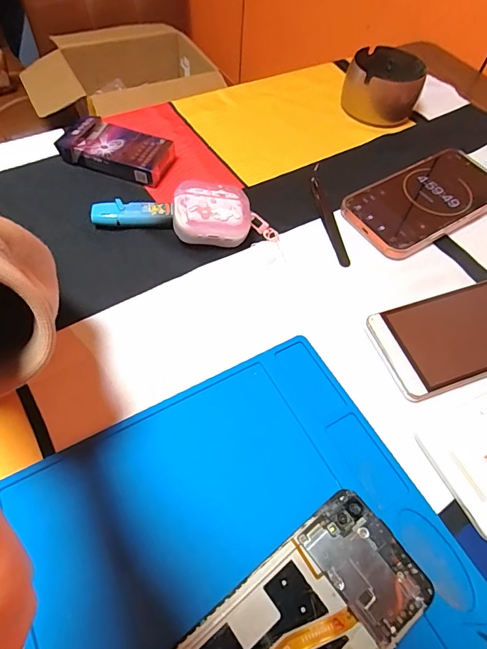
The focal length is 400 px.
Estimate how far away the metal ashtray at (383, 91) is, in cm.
46.9
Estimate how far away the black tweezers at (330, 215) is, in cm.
37.9
